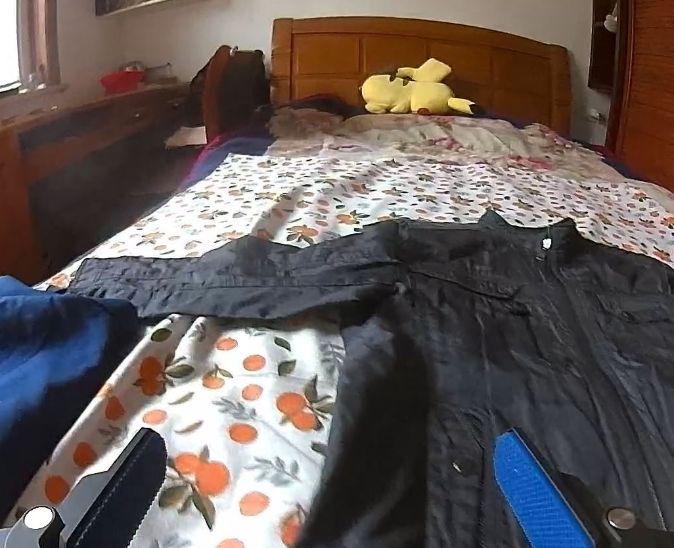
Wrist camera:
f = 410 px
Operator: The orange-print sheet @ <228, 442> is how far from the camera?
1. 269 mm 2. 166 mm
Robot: 1. 269 mm
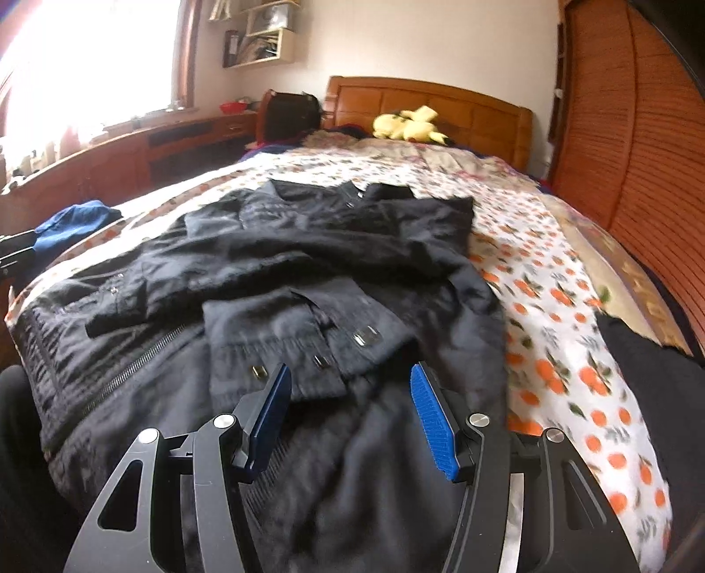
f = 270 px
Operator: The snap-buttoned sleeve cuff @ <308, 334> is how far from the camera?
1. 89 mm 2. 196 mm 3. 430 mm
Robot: 2. 196 mm
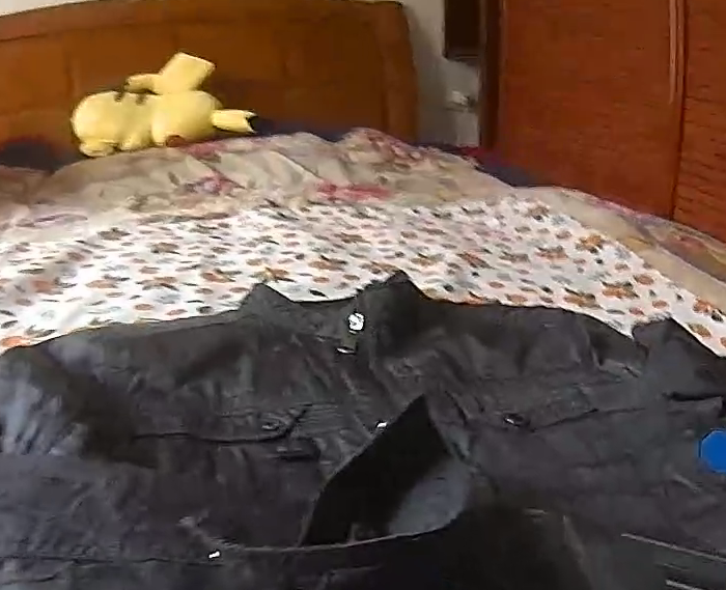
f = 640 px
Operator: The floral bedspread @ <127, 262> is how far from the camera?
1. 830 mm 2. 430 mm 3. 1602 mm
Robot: 1. 830 mm
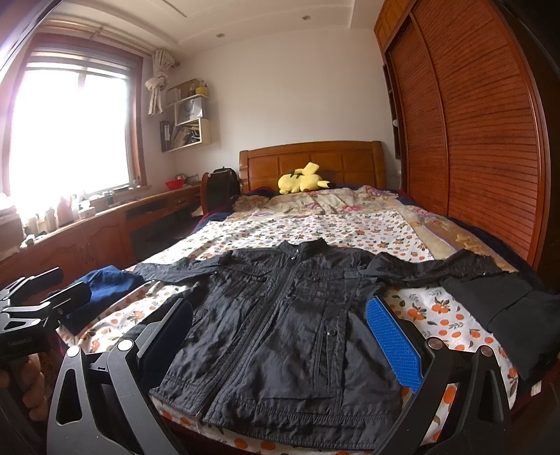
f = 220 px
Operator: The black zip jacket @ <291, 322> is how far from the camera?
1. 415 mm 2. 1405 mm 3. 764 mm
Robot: 1. 415 mm
